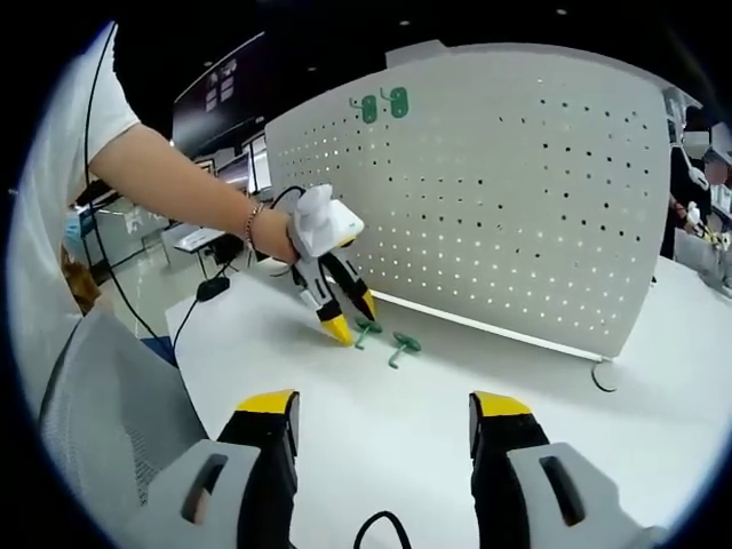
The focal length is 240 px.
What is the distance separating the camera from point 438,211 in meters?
0.300

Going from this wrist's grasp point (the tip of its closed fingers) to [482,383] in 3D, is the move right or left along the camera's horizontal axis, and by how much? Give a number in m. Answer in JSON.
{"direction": "right", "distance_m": 0.107}

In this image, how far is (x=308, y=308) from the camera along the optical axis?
0.422m

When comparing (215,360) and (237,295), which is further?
(237,295)

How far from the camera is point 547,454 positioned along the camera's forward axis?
47 mm

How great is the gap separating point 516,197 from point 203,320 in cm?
57.7

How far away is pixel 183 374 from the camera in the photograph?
0.870ft

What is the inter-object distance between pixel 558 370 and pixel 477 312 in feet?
0.482

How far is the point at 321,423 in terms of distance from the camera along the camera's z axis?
0.217 meters

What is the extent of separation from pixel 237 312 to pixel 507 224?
485 millimetres

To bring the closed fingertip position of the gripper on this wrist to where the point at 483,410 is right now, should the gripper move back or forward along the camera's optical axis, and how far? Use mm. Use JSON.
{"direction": "back", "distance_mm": 42}

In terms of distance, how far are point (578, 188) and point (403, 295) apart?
30.8 cm

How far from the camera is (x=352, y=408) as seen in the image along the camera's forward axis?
0.767 feet

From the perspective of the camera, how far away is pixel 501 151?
0.713 ft

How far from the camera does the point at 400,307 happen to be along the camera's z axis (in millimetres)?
403

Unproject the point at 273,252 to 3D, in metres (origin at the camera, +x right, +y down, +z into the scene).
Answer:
(-0.138, -0.038, 0.291)

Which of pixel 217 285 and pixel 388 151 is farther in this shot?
pixel 217 285

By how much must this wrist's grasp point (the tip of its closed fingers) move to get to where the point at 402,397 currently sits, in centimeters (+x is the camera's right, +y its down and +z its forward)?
(1.3, 7.2, 11.6)

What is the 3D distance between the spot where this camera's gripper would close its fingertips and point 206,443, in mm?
103

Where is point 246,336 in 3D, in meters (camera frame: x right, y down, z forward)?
(-0.224, 0.093, 0.355)

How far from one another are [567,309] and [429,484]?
255 mm

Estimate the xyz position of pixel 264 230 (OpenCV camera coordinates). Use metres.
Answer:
(-0.147, -0.065, 0.278)

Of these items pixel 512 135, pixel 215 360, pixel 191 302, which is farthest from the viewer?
pixel 191 302

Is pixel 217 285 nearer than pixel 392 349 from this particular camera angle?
No

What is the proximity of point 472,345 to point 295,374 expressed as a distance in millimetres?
238

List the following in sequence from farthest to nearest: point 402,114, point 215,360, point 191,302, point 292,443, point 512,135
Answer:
point 191,302 > point 215,360 > point 402,114 > point 512,135 > point 292,443

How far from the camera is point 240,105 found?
504mm
